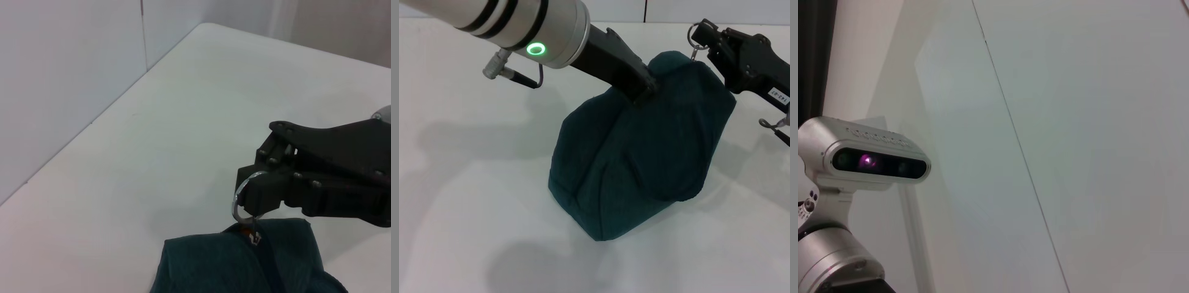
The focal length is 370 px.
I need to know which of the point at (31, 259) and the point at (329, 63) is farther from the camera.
The point at (329, 63).
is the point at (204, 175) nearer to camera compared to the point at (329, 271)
No.
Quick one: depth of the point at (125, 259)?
About 41.8 cm.
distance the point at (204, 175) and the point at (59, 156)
About 20.2 cm.
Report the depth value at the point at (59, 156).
About 51.9 cm.
